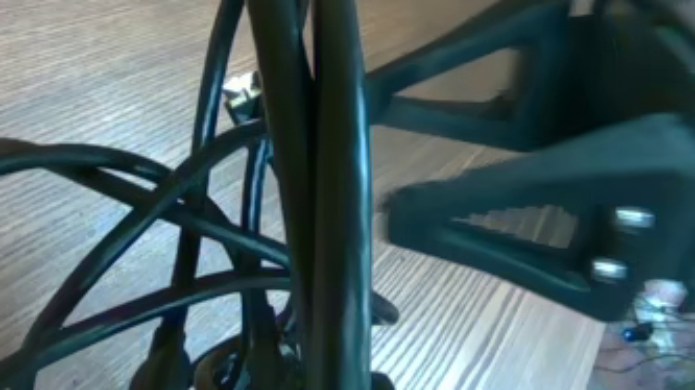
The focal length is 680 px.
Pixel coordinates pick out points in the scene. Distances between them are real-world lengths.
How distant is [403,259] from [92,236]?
0.783ft

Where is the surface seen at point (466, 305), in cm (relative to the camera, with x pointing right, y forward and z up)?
(9.3, 53.3, -8.6)

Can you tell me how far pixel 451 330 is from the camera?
0.509 meters

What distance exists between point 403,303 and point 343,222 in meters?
0.401

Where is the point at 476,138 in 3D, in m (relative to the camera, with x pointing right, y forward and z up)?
(0.046, 0.243, 0.020)

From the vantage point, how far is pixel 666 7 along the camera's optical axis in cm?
20.7

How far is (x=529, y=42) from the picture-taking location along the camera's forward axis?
22.4 centimetres

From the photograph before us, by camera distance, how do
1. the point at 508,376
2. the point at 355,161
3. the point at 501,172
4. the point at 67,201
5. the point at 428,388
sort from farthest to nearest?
the point at 508,376, the point at 428,388, the point at 67,201, the point at 501,172, the point at 355,161

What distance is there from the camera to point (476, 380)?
0.526 meters

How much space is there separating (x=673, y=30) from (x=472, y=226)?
3.40 inches

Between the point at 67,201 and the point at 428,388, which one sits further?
the point at 428,388

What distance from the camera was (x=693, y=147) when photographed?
0.169m

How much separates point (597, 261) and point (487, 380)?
368 millimetres

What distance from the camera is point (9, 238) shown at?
10.40 inches

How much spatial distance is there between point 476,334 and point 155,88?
1.076ft

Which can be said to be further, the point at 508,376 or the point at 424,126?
the point at 508,376

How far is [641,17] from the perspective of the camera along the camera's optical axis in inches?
8.24

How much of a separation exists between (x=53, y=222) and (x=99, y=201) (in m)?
0.024

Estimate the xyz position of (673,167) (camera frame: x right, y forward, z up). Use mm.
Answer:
(80, 166, 7)

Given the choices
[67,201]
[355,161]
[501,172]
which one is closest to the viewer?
[355,161]

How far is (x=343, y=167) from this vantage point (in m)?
0.074

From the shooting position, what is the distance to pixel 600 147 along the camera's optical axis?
0.569 feet
